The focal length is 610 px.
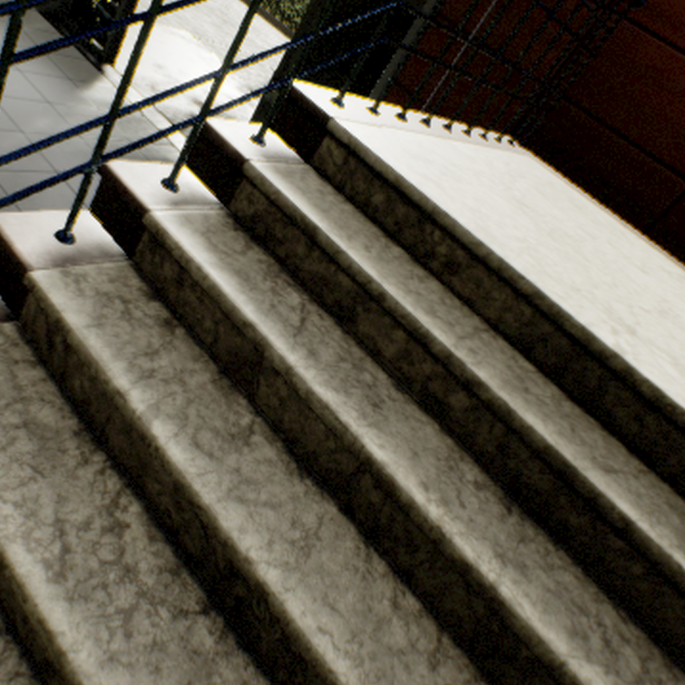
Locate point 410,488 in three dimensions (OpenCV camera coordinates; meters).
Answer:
(0.14, 0.30, 1.33)

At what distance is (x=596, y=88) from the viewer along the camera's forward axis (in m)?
3.66

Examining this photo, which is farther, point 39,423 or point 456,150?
point 456,150

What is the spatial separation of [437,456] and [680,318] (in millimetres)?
1414

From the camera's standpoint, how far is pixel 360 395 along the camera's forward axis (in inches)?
58.7

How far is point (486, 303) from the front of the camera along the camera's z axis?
178 centimetres

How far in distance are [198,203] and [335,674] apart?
1.24 m

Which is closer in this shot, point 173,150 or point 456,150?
point 456,150

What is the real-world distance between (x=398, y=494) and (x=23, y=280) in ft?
3.30

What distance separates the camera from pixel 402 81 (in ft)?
13.9

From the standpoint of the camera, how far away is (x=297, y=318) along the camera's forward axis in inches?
62.5

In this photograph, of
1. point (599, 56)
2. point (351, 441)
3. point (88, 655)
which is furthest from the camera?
point (599, 56)

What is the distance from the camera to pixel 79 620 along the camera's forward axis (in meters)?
1.10

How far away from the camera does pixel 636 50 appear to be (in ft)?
11.6

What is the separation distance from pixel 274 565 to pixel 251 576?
5 centimetres

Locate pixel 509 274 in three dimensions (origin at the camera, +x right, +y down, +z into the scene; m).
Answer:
(0.44, -0.19, 1.70)

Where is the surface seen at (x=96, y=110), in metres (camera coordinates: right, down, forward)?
(-2.18, -2.06, 5.11)

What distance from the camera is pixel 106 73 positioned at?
229 inches

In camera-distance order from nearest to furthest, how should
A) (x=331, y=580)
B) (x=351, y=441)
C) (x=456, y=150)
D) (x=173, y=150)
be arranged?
(x=331, y=580) < (x=351, y=441) < (x=456, y=150) < (x=173, y=150)

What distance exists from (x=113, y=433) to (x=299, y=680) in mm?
643

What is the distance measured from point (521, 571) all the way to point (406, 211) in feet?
3.34

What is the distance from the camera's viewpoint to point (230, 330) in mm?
1525
